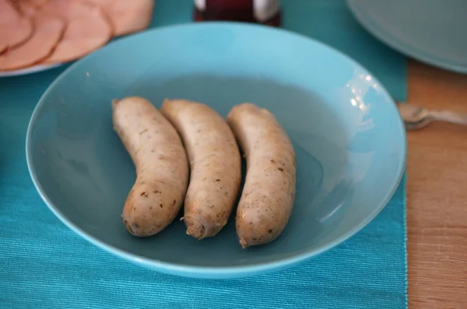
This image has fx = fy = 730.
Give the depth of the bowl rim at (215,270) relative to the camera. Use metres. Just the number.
0.376

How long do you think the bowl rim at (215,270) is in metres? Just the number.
0.193

